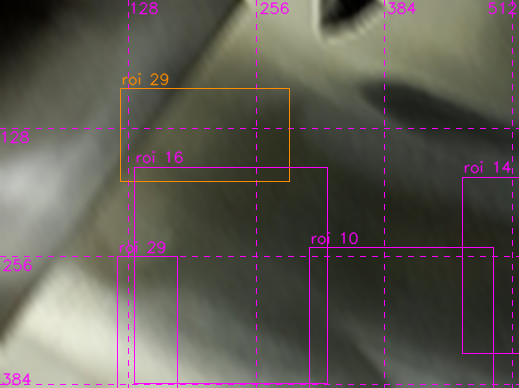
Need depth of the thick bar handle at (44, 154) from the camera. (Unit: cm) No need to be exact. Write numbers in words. Eleven centimetres.
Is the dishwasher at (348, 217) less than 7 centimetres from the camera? No.
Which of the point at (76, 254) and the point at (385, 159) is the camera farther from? The point at (385, 159).
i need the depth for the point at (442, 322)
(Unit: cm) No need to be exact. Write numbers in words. Eleven centimetres.
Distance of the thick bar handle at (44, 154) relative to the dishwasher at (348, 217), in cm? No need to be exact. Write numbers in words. Eight centimetres.
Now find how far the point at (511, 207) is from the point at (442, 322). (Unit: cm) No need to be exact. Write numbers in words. Four centimetres.
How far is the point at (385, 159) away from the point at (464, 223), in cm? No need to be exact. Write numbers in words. Three centimetres.
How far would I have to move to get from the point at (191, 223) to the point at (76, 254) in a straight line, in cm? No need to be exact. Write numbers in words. Three centimetres.
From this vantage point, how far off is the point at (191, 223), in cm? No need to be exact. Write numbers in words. Twelve centimetres.
